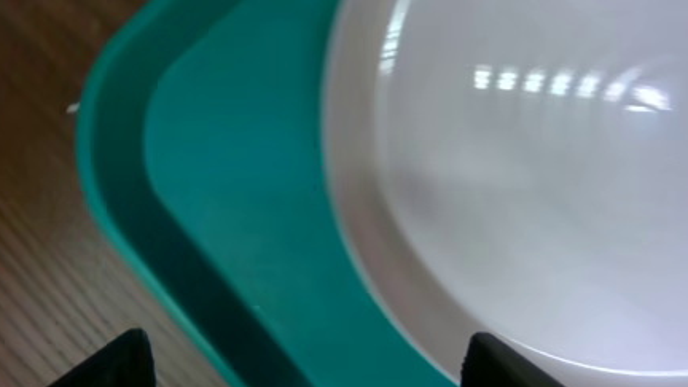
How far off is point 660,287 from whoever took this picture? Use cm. The camera is 16.1 cm from point 660,287.
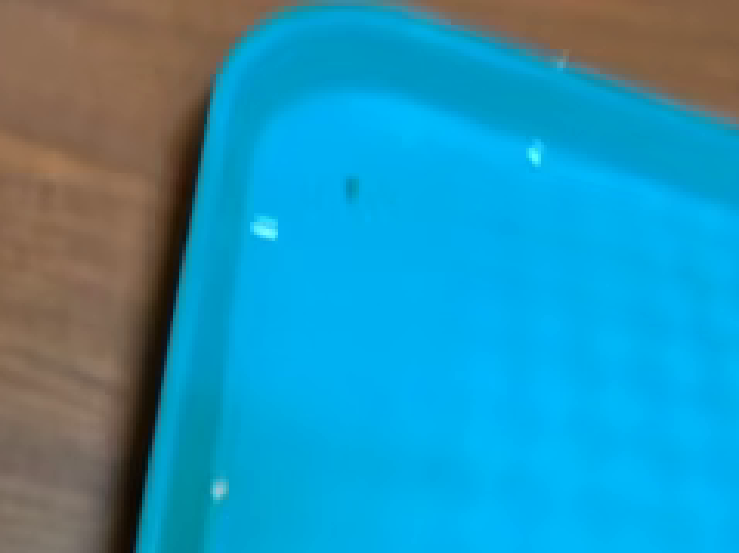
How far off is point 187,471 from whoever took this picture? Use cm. The camera is 17.3 cm from point 187,471.
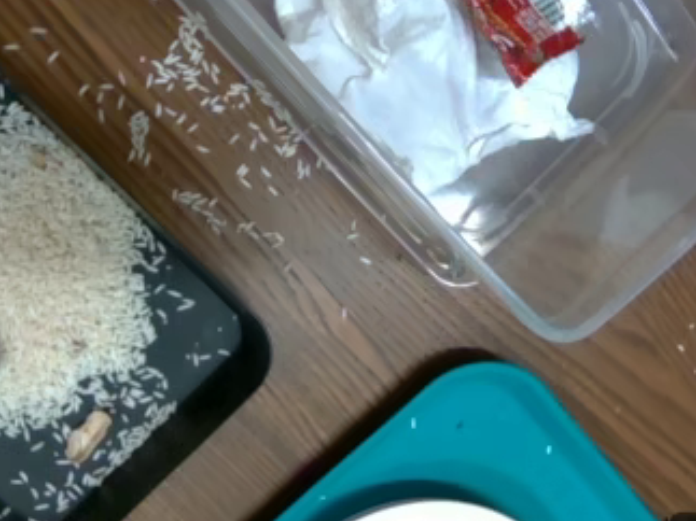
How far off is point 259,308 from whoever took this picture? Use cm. The camera is 34.9 cm from point 259,308.
